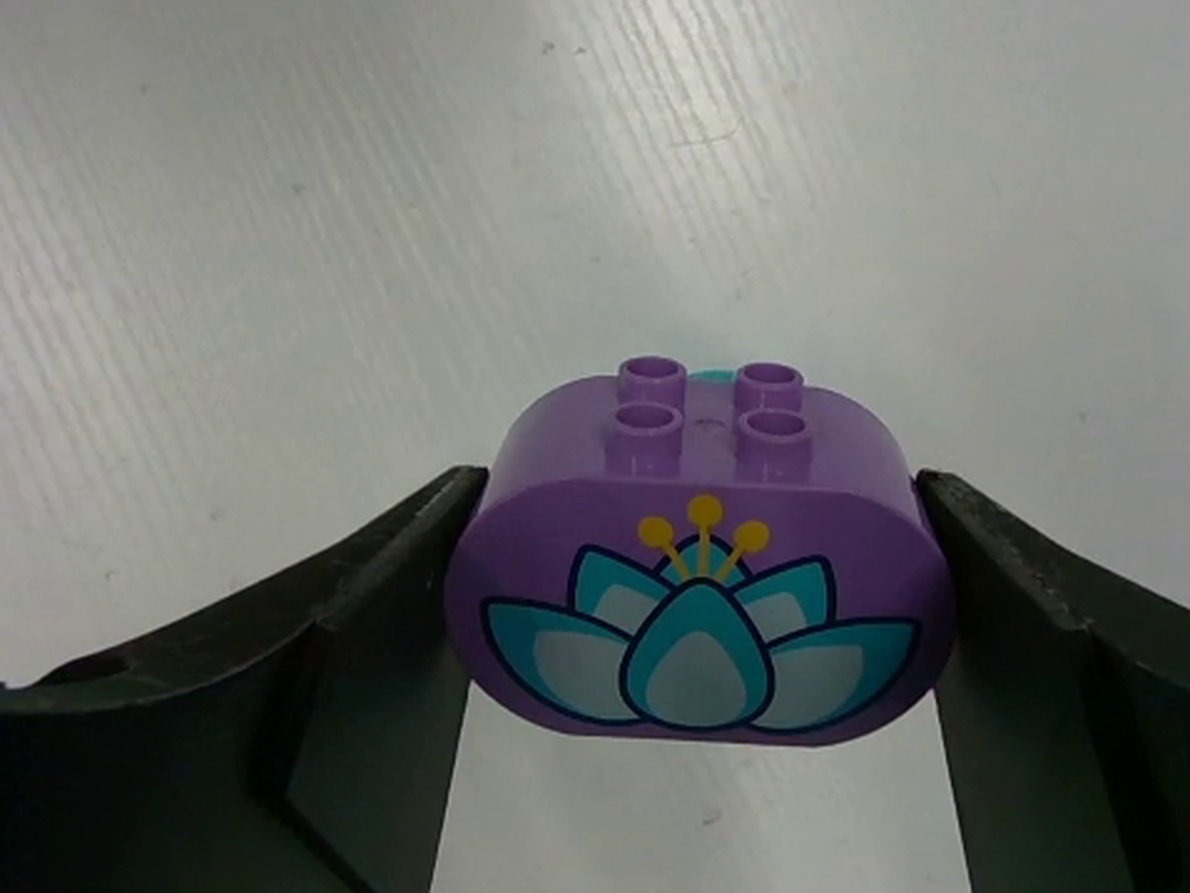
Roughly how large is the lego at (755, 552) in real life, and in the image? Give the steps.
True span ≈ 5.7 cm
Edges: (464, 537), (944, 562)
Span in the image = √((944 − 464)² + (562 − 537)²) = 481 px
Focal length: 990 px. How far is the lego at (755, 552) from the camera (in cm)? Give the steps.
Distance from the camera = focal length × true span ÷ span in the image = 990 × 5.7 ÷ 481 = 11.7 cm
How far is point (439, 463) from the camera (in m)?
0.230
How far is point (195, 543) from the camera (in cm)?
22.0
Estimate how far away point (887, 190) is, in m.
0.251
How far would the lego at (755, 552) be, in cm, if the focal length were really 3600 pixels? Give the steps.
Distance from the camera = focal length × true span ÷ span in the image = 3600 × 5.7 ÷ 481 = 42.7 cm
